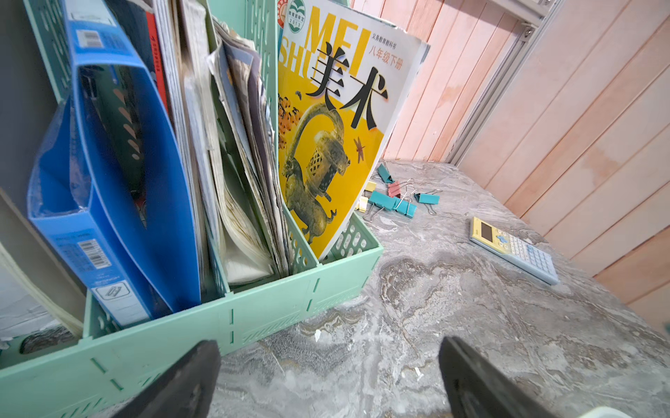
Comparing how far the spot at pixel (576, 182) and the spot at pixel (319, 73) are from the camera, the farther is the spot at pixel (576, 182).
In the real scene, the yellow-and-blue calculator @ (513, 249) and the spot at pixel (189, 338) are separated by 0.540 metres, point to point.
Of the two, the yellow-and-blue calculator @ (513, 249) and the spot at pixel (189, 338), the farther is the yellow-and-blue calculator @ (513, 249).
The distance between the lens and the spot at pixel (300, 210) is 0.327 metres.
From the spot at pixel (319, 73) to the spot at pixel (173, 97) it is 0.169 metres.
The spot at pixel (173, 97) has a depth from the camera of 0.134 metres.
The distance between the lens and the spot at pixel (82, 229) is 0.110 metres.
